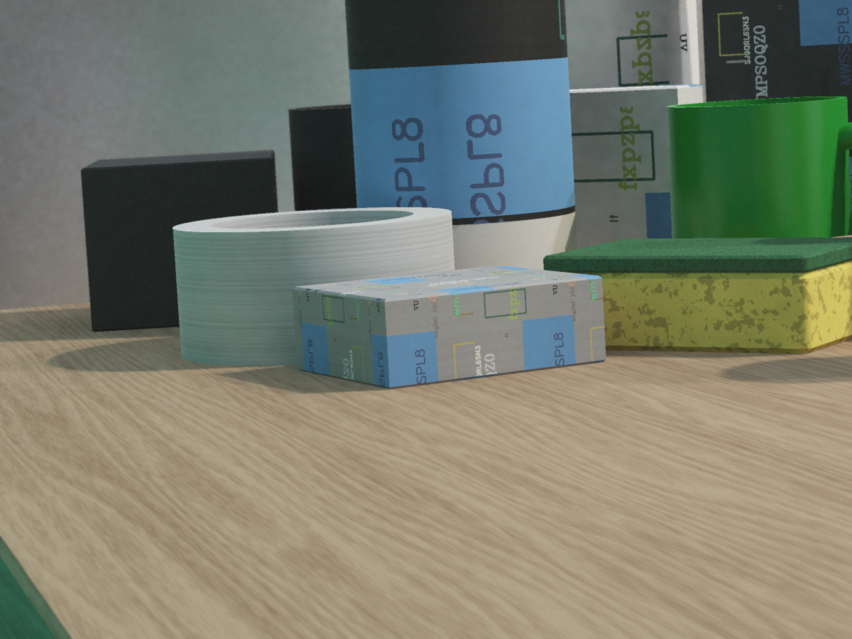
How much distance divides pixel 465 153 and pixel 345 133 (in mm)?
128

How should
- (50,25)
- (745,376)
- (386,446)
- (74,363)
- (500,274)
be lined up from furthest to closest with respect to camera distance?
1. (50,25)
2. (74,363)
3. (500,274)
4. (745,376)
5. (386,446)

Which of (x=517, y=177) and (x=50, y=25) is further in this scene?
(x=50, y=25)

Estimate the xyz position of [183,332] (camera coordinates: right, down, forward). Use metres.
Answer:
(-0.089, 0.005, 0.937)

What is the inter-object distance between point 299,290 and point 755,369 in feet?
0.531

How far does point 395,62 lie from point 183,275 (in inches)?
5.02

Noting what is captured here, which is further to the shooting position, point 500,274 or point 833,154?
point 833,154

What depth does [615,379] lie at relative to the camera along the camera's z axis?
0.822m

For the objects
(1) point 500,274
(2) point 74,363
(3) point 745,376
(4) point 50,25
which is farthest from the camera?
(4) point 50,25

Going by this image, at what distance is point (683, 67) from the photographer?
1.163 m

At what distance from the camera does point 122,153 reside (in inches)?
181.24

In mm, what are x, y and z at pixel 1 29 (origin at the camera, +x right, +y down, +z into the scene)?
(-763, -520, 4572)

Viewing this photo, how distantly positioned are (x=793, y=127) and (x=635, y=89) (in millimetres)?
116

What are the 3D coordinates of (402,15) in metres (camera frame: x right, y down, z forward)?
(-0.009, -0.118, 0.985)

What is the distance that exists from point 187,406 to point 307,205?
1.027ft

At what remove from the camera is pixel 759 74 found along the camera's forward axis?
1093 mm

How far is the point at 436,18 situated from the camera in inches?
38.60

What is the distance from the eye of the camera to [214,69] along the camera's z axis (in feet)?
15.070

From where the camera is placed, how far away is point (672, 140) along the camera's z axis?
1.006 metres

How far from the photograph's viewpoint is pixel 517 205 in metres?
0.992

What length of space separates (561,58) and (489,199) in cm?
6.7

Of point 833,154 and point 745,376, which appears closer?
point 745,376

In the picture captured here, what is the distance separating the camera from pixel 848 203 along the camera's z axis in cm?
100.3
